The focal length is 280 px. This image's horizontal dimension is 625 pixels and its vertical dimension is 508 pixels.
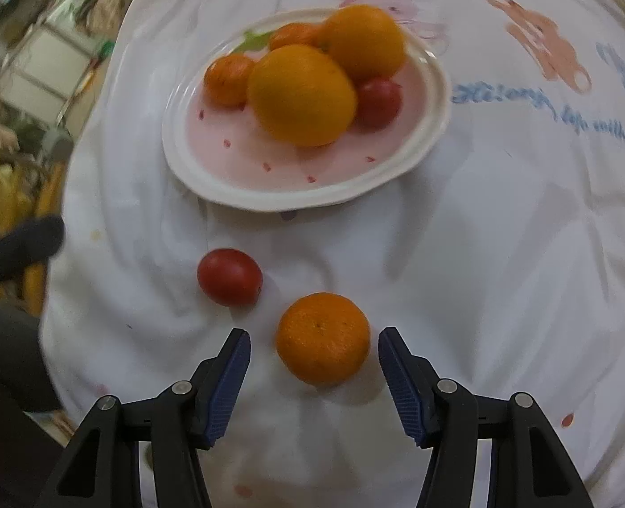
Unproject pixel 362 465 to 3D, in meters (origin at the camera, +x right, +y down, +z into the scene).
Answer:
(0.025, 0.107, 0.108)

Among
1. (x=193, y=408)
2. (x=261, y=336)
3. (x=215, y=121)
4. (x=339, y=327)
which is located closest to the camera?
(x=193, y=408)

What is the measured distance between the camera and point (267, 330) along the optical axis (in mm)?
147

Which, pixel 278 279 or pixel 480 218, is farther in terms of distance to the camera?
pixel 278 279

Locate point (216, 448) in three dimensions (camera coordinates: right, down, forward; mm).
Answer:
(-59, 118, 131)

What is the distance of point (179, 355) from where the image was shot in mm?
152

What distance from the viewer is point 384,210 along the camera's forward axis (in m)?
0.15

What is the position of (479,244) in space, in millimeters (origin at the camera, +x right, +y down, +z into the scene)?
(85, -6, 122)

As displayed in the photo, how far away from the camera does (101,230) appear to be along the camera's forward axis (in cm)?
17.6

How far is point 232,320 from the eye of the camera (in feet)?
0.50

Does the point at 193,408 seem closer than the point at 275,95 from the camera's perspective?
Yes

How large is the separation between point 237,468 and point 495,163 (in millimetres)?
233

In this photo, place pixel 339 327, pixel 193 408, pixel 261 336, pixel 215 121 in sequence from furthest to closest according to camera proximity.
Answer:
pixel 215 121
pixel 261 336
pixel 339 327
pixel 193 408

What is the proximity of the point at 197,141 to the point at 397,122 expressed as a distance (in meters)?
0.14

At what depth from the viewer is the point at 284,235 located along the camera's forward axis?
6.18 inches

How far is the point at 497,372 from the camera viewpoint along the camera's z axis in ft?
0.34

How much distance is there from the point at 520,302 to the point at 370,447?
10.7 centimetres

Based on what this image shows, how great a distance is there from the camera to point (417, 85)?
0.492 ft

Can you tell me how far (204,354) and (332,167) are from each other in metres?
0.14

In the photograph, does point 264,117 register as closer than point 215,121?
Yes

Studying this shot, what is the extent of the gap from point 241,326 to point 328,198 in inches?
3.39

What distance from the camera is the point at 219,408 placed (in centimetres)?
7.4

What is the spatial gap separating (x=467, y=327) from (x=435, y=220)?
5.7cm
